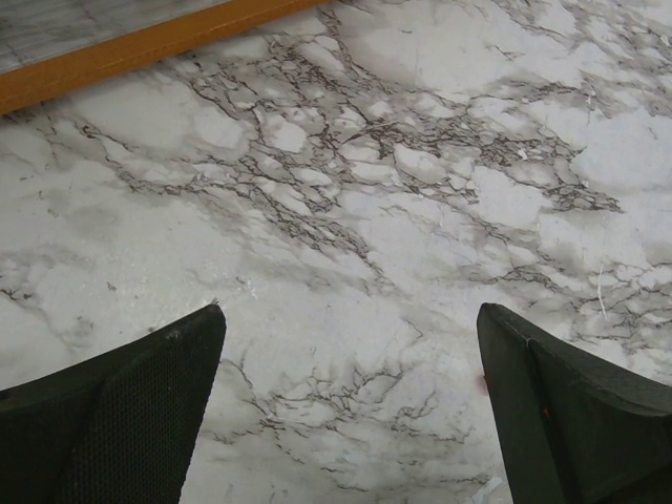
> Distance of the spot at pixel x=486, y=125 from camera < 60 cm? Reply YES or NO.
YES
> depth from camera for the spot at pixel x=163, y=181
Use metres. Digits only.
0.283
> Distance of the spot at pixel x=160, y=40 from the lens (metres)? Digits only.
0.282
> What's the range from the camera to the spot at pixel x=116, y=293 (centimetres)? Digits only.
26.3
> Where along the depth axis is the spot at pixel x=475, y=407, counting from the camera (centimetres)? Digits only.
27.7
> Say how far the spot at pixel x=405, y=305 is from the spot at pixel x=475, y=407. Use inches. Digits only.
3.0
